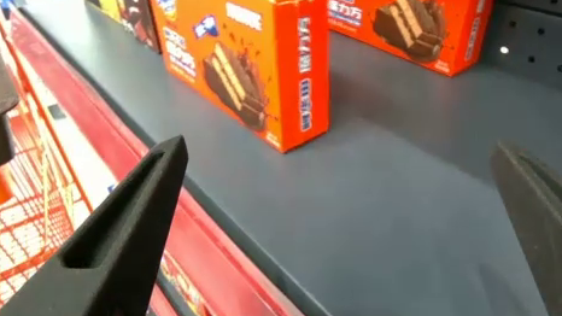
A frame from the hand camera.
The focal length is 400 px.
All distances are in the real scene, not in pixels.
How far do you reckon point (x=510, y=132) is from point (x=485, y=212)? 9.1 centimeters
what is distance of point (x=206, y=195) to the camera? 24.0 centimeters
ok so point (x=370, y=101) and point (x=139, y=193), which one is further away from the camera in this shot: point (x=370, y=101)
